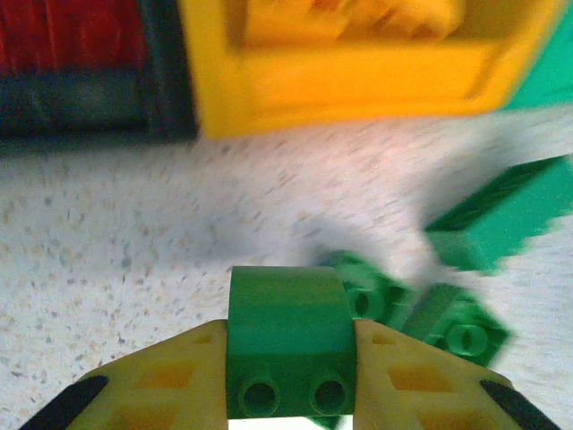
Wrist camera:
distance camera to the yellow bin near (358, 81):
121 mm
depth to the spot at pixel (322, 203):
160 mm
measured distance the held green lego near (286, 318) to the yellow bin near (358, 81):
84 mm
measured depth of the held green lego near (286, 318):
85 mm
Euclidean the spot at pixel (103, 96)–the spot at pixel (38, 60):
37 mm
